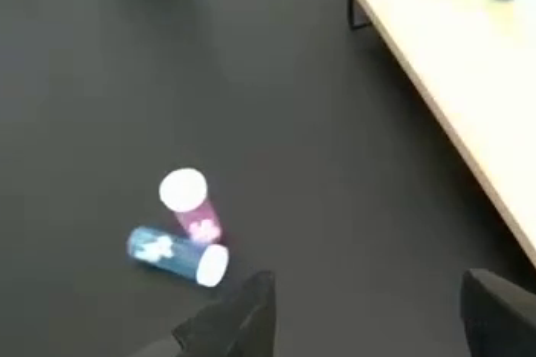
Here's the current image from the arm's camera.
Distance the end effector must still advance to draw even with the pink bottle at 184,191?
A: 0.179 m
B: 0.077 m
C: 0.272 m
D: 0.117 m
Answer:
A
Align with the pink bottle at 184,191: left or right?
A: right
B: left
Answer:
B
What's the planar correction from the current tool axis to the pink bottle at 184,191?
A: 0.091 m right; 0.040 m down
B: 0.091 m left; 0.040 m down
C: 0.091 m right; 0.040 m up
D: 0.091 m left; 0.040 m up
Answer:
B
